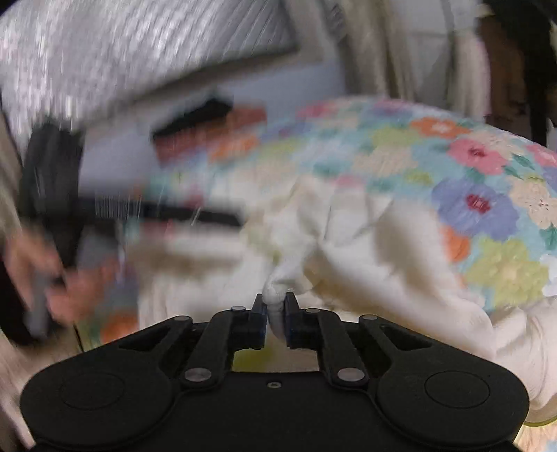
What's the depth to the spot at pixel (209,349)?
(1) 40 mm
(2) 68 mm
2
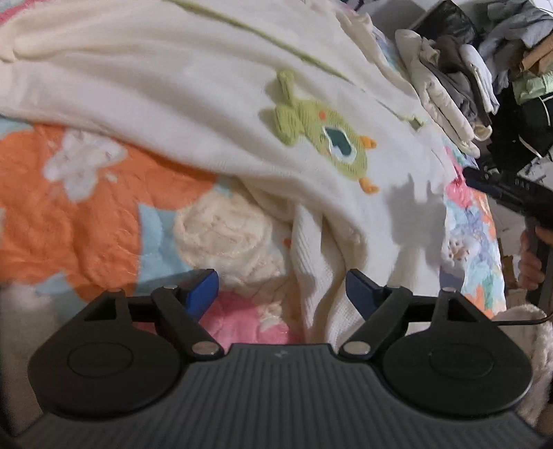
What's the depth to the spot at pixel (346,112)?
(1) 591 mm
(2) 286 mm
2
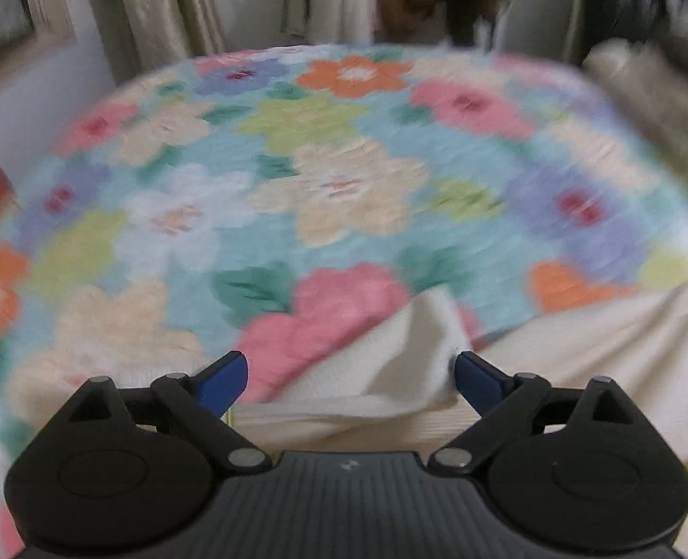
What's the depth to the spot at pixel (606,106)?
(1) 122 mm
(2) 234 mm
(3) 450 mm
3
